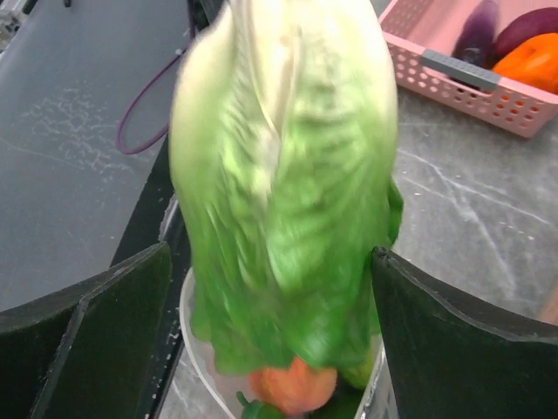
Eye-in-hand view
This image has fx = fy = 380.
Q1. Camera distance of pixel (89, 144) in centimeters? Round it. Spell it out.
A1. Fifty-four centimetres

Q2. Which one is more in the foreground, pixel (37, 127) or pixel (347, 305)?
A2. Pixel (347, 305)

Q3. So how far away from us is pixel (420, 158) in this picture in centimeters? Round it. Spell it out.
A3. Forty-four centimetres

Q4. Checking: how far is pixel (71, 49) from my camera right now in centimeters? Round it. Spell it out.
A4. Sixty-two centimetres

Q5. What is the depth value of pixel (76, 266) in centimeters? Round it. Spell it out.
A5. Forty-seven centimetres

